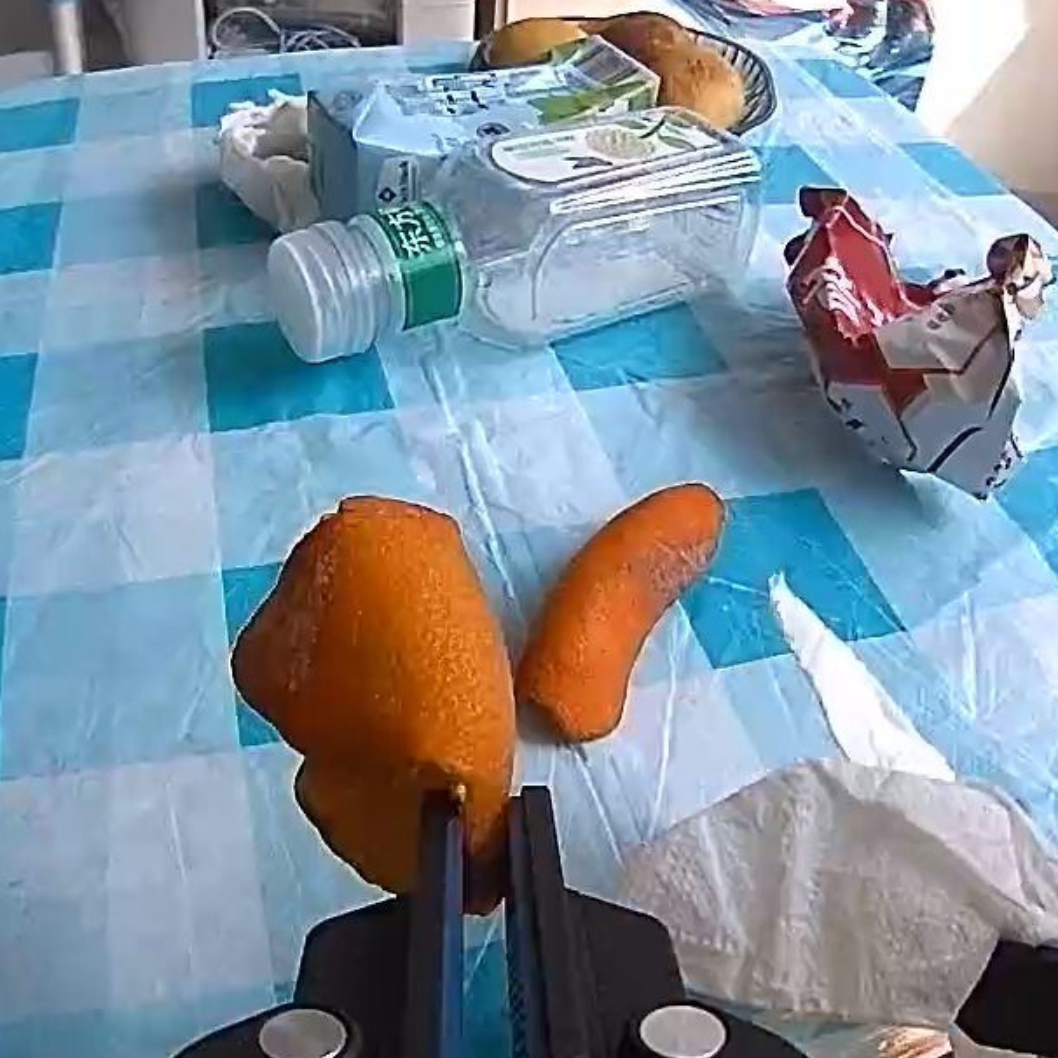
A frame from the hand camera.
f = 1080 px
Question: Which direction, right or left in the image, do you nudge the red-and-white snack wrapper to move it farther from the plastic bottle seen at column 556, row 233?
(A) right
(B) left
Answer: A

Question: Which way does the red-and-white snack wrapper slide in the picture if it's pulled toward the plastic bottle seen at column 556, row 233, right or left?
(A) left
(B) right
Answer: A

